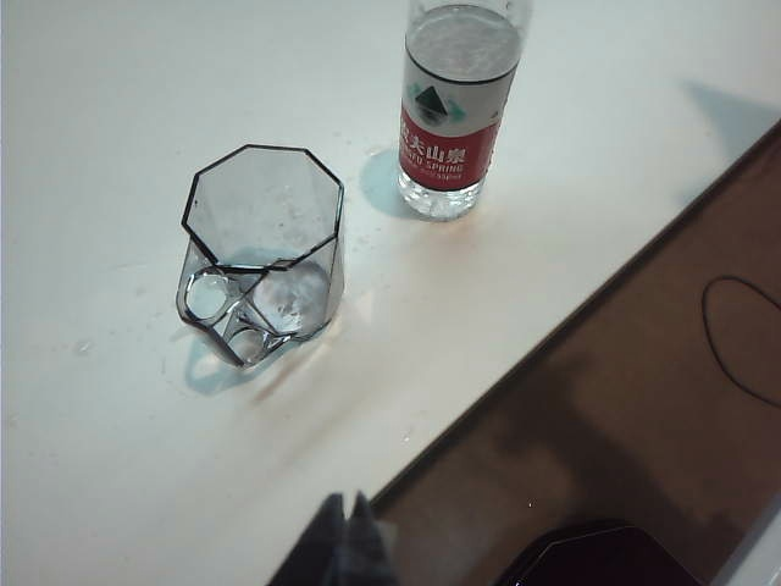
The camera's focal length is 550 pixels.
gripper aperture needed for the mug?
0.081 meters
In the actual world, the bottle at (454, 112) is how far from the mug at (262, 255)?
0.159 meters
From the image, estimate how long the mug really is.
0.134 meters
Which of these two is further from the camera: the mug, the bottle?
The mug
